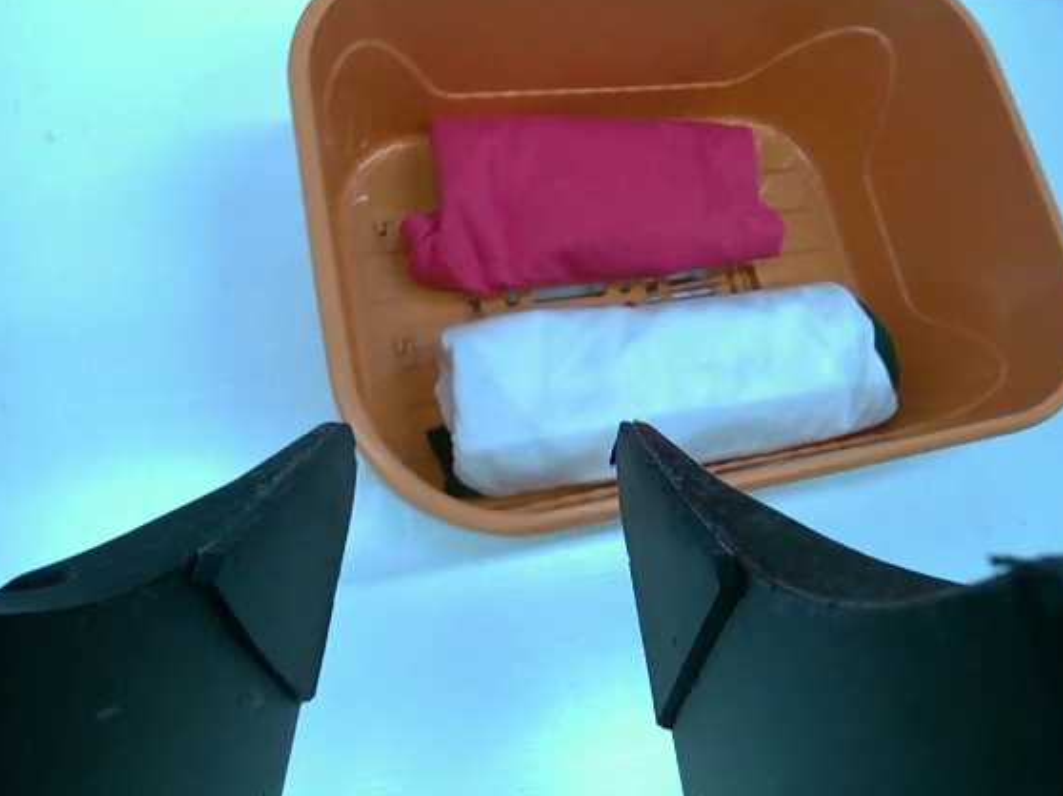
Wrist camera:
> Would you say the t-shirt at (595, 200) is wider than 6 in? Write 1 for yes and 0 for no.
0
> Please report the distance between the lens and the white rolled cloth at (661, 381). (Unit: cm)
42.0
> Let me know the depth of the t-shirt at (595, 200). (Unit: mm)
447
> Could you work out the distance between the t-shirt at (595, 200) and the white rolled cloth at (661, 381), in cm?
11.6
